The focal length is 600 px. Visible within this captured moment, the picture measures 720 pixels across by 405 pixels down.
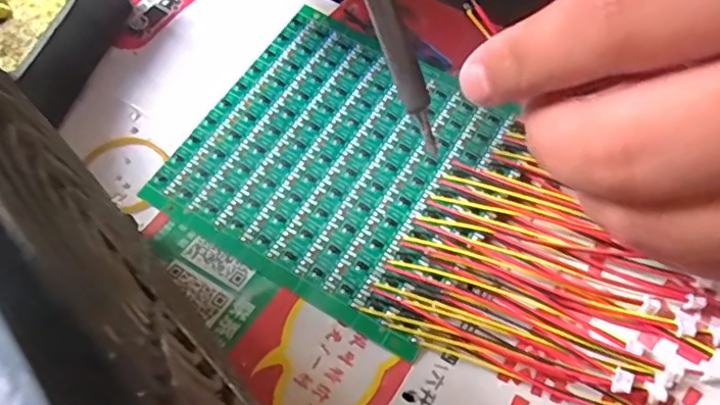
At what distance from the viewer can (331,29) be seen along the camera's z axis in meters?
0.222

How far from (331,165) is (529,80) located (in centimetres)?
7.9

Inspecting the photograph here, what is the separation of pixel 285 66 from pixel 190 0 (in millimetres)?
64

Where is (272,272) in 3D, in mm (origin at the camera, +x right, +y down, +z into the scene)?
(-26, 21, 180)

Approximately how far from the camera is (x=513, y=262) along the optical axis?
18.1 cm

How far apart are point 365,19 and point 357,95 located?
0.040 meters

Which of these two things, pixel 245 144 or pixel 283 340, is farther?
pixel 245 144

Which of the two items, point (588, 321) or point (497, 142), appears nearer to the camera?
point (588, 321)

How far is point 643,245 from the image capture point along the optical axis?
13.1 centimetres

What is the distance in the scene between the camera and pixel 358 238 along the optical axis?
0.185 m

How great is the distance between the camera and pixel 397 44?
0.563 feet

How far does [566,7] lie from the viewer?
0.127m

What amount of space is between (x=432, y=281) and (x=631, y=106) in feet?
0.260

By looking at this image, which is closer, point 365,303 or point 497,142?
point 365,303

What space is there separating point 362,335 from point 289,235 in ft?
0.126

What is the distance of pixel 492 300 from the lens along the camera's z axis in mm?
177

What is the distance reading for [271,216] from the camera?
7.42 inches

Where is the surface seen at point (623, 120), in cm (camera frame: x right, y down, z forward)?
(5.2, -1.6, 11.8)

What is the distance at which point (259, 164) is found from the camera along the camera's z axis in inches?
7.76

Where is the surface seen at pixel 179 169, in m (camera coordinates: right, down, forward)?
(-0.058, -0.010, 0.195)

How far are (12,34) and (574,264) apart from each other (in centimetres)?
20.5
